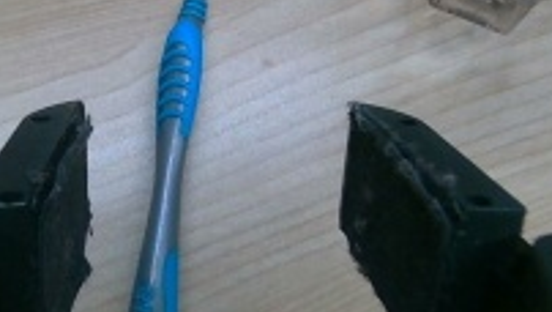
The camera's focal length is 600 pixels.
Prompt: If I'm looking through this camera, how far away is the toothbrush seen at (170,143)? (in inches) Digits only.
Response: 6.3

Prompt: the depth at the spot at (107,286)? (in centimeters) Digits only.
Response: 15.4

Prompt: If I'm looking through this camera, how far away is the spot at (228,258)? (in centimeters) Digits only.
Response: 16.3

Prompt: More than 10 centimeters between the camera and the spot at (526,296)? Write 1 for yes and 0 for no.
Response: 0

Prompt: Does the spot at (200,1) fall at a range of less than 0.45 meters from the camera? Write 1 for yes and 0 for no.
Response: 1

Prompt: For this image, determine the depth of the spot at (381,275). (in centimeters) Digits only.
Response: 9.6

